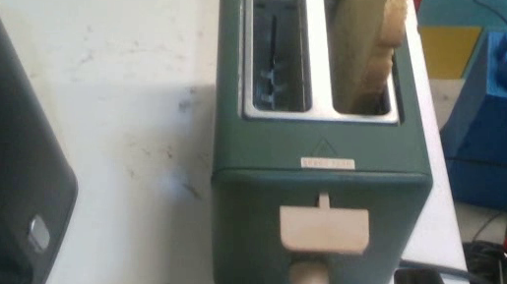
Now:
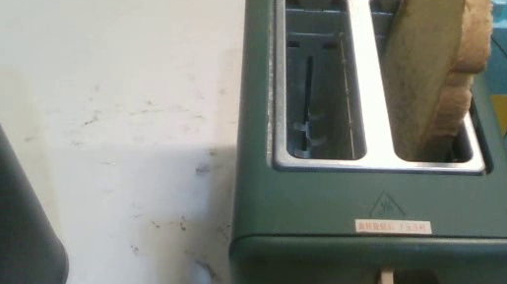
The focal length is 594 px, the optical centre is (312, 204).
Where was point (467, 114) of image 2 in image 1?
[389, 77]
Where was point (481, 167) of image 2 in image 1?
[396, 119]
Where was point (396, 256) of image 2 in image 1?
[329, 185]
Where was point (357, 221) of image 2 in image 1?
[302, 159]
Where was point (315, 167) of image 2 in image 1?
[273, 118]
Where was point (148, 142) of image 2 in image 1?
[136, 80]
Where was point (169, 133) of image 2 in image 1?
[155, 72]
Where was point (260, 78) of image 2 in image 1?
[233, 43]
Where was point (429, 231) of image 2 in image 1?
[353, 167]
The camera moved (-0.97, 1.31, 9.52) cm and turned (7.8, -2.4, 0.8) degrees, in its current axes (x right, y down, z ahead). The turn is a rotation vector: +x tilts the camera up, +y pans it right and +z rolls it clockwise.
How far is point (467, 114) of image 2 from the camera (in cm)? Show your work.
Same point in image 1: (389, 77)
Lens distortion: small
Without the rotation = (389, 77) rotated by (-7.8, 2.4, -0.8) degrees = (412, 158)
Shift in x = 412 - 467 = -55 px
Pixels from centre = 412 - 312 = 100 px
Depth = (focal length · move right - pixels from centre · move ahead) / shift = (594 · (-0.97) - 100 · 9.52) / (-55) = (-576.18 - 952) / (-55) = -1528.18 / (-55) = 27.8 cm
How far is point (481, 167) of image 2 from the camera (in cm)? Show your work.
Same point in image 1: (396, 119)
Lens distortion: small
Without the rotation = (396, 119) rotated by (-7.8, 2.4, -0.8) degrees = (420, 199)
Shift in x = 420 - 481 = -61 px
Pixels from centre = 420 - 312 = 108 px
Depth = (focal length · move right - pixels from centre · move ahead) / shift = (594 · (-0.97) - 108 · 9.52) / (-61) = (-576.18 - 1028.16) / (-61) = -1604.34 / (-61) = 26.3 cm
